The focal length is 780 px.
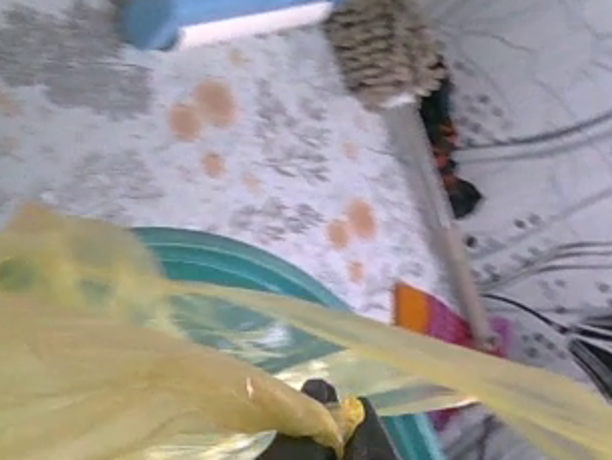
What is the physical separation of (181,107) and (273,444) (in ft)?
1.780

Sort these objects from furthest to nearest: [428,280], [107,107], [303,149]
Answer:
[428,280]
[303,149]
[107,107]

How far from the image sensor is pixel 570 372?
864 millimetres

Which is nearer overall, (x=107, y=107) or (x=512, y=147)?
(x=107, y=107)

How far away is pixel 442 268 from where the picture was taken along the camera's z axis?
32.64 inches

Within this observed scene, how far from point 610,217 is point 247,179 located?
39.5cm

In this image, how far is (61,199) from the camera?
53.3 centimetres

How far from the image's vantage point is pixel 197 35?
61.2 cm

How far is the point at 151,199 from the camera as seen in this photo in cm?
58.7

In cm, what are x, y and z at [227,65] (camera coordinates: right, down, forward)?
(-6.4, -13.6, 67.7)

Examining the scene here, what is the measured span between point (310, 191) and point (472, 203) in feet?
0.905

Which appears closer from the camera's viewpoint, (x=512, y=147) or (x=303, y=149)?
(x=303, y=149)

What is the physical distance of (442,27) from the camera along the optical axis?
898 mm

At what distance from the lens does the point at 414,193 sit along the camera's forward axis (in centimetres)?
82.6

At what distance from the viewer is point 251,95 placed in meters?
0.690

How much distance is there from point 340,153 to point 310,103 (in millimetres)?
54

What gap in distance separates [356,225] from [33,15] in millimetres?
332

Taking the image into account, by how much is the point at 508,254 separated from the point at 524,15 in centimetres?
25.7

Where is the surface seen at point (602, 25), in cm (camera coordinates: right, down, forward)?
(29.3, -20.1, 78.1)

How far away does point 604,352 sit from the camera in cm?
83.3

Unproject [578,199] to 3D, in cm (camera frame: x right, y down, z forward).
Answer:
(29.0, -3.2, 82.5)

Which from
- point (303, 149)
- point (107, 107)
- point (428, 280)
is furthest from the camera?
point (428, 280)

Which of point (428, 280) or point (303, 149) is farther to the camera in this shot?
point (428, 280)
